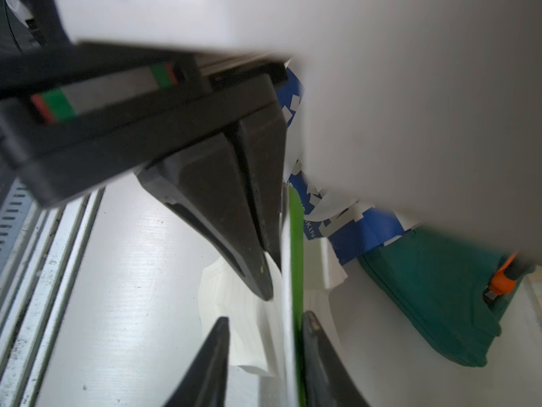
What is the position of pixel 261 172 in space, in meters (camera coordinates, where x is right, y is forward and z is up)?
(-0.004, 0.090, 0.011)

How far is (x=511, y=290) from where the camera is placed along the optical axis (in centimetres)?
33.3

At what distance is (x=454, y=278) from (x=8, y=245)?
2.083 feet

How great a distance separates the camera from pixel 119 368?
0.931ft

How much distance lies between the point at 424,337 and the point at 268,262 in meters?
0.36

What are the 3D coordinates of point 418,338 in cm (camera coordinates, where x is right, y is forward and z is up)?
(21.5, 34.8, -18.5)

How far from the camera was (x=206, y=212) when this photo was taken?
76mm

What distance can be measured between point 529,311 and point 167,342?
560 millimetres

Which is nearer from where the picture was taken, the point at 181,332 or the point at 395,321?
the point at 181,332

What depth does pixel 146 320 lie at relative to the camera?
307 mm

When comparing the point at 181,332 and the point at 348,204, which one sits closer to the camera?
the point at 348,204

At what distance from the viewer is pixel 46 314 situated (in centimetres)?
29.5

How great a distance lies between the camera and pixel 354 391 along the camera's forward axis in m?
0.06

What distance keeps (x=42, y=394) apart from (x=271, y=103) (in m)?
0.41

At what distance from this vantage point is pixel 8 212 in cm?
33.1

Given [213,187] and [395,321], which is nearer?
[213,187]

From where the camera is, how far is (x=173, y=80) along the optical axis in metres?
0.06

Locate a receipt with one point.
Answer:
(239,317)
